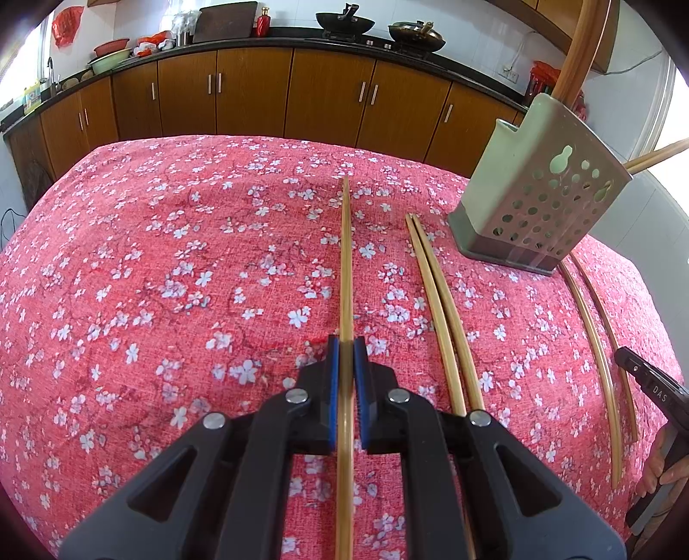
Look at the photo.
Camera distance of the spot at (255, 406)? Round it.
Its depth is about 10 cm.
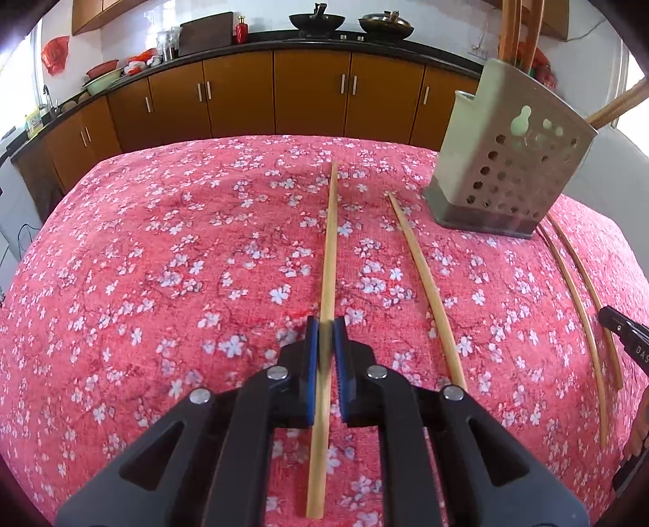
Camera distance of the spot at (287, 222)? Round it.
Its depth is about 18 cm.
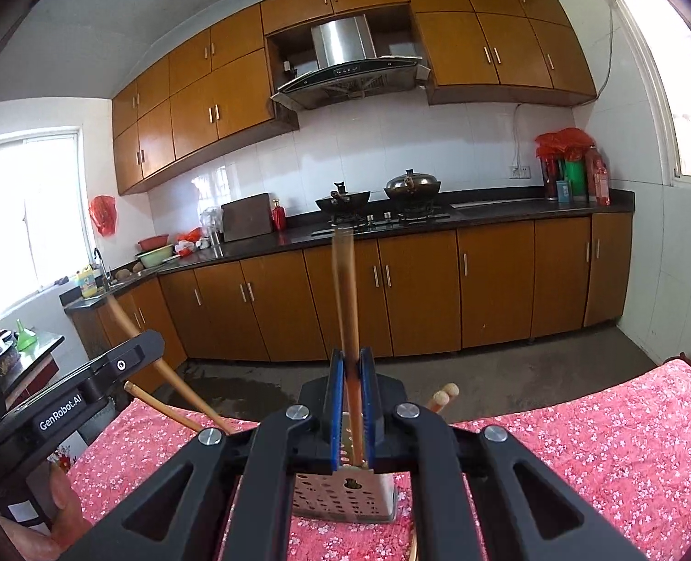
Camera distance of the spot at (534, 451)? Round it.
Its depth is about 26 cm.
